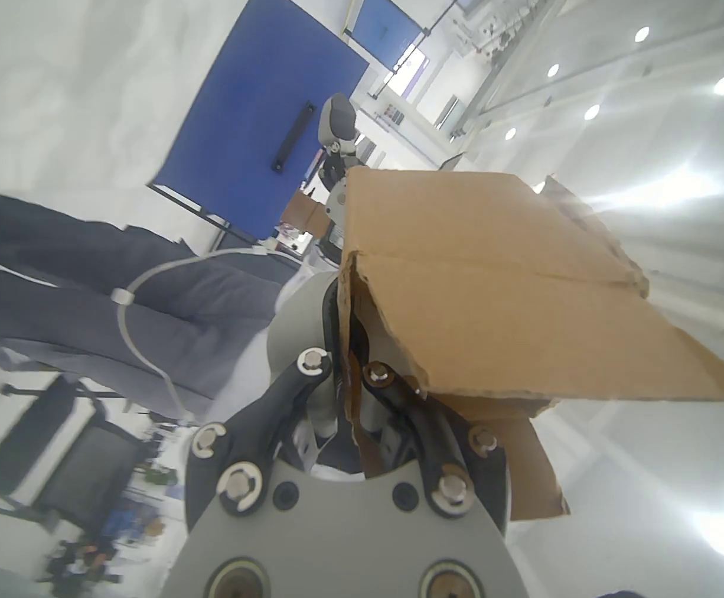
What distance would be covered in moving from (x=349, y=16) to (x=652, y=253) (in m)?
5.624

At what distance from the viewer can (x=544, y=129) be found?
5.247 m

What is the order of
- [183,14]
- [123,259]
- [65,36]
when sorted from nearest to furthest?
1. [65,36]
2. [183,14]
3. [123,259]

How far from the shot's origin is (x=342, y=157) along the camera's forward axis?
10.60 inches

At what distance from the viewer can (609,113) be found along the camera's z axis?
4.172m

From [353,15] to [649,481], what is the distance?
7.588 meters

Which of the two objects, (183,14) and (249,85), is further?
(249,85)

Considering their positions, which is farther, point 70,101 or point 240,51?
point 240,51

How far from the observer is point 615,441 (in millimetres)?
3699

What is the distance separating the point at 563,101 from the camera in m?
4.890

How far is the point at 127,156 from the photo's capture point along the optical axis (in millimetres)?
319

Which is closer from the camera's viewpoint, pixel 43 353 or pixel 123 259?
pixel 43 353

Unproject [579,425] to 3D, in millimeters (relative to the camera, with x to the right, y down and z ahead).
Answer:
(3240, 1884, 4158)

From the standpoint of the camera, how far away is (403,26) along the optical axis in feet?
12.489

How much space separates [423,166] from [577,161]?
3059 millimetres

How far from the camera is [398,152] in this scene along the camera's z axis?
6761mm

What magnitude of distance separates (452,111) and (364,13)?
3.096 m

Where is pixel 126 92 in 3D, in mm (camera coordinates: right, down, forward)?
(-240, -211, 259)

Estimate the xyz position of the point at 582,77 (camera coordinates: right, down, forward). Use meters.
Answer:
(3.678, -3.685, 4.485)

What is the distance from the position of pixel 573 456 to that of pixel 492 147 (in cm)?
620.9

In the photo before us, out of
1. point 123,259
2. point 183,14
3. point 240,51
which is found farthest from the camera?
point 123,259

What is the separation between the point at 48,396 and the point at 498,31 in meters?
8.637

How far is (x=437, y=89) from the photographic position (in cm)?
608.0
